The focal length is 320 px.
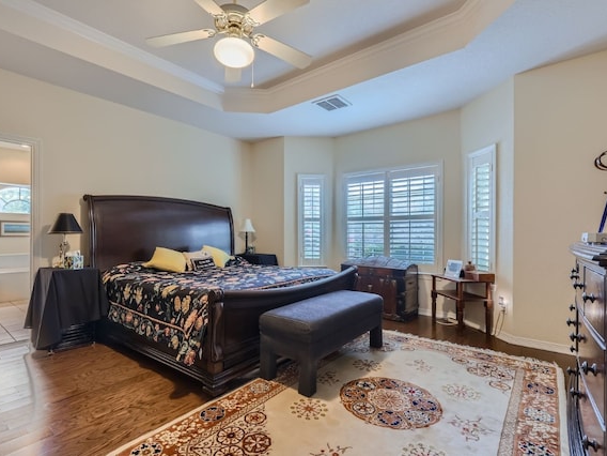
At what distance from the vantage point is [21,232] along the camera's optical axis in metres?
6.26

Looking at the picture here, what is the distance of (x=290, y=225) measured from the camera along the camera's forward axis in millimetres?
5729

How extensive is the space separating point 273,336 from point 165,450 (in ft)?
3.26

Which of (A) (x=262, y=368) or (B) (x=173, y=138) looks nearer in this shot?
(A) (x=262, y=368)

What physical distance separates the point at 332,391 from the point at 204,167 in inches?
163

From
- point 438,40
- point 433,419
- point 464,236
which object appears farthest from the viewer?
point 464,236

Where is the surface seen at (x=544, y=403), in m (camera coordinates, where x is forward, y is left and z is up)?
(2.31, -1.69, -1.23)

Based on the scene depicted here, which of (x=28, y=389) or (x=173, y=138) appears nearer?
(x=28, y=389)

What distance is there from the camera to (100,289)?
3394 mm

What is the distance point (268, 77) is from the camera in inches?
162

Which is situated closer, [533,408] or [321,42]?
[533,408]

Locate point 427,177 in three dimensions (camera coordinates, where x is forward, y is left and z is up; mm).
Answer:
(4833, -1847, 756)

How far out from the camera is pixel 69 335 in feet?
10.9

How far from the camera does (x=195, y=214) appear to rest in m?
4.98

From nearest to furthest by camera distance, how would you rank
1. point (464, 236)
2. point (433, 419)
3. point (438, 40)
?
point (433, 419)
point (438, 40)
point (464, 236)

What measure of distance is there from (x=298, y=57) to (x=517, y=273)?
10.3ft

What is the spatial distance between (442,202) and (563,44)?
219cm

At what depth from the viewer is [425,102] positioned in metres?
4.22

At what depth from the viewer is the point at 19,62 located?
124 inches

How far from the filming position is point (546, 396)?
2.40 m

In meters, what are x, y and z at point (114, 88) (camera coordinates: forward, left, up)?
(3.72, 2.24, 1.66)

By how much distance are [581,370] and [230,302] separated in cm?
211

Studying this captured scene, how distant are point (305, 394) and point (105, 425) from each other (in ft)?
4.34
